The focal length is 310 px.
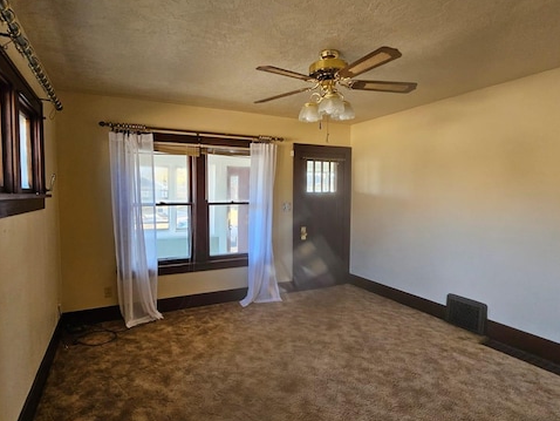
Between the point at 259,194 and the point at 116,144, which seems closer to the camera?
the point at 116,144

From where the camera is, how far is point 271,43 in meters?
2.21

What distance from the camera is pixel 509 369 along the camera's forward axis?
9.20ft

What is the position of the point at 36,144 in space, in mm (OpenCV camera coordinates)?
(-1971, -532, 2305)

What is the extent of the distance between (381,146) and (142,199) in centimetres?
326

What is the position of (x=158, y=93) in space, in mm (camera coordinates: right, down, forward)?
(-1294, -1240, 3168)

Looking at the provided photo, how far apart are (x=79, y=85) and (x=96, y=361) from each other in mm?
2581

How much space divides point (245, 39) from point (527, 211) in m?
2.93

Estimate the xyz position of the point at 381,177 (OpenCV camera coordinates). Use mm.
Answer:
(1373, -459, 4569)

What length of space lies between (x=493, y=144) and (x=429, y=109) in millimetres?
855

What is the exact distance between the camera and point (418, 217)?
13.5 feet

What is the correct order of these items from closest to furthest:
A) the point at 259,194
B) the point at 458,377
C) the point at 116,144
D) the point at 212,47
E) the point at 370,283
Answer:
the point at 212,47
the point at 458,377
the point at 116,144
the point at 259,194
the point at 370,283

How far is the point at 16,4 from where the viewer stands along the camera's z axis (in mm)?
1572

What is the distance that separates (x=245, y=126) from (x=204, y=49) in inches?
72.6

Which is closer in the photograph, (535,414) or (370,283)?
(535,414)

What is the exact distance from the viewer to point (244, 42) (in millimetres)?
2179

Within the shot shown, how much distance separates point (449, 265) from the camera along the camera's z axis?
12.5ft

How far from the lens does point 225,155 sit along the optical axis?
3945 millimetres

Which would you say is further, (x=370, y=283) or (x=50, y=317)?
(x=370, y=283)

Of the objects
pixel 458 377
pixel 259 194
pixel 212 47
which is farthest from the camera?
pixel 259 194

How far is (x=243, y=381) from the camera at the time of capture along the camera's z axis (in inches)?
93.5

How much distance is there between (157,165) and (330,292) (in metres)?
2.96

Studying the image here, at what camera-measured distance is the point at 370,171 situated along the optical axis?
4.73 m
